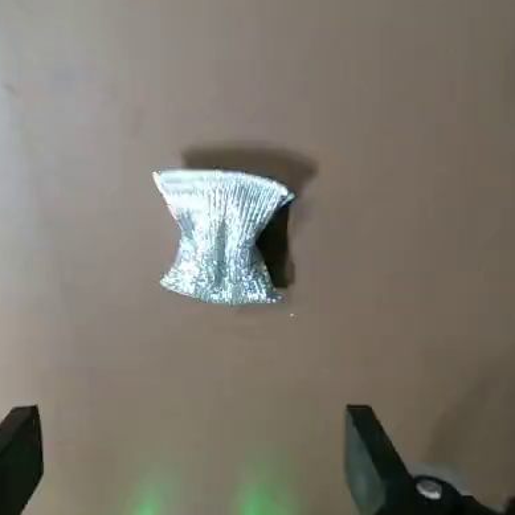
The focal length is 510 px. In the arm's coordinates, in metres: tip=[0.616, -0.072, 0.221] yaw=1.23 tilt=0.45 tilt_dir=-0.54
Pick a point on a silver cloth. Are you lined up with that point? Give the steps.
Silver cloth: pixel (221, 209)
Going straight down, the gripper lands at: (242, 141)
Gap right in the image ≈ -0.012 m
Gap up in the image ≈ -0.038 m
Image right, in the arm's axes = (cos(yaw), sin(yaw)) = (cos(1.23), sin(1.23)) = (0.334, 0.942)
Image up, in the arm's axes = (-sin(yaw), cos(yaw)) = (-0.942, 0.334)
Move = gap right × image right + gap up × image up = -0.012 × (0.334, 0.942) + (-0.038) × (-0.942, 0.334) = (0.032, -0.024) m
Goal = tip + move = (0.616, -0.072) + (0.032, -0.024) = (0.648, -0.096) m
Distance to move = √(0.032² + (-0.024)²) = 0.040 m
Lined up (within 0.02 m)? 0.040 ≥ 0.02, so no
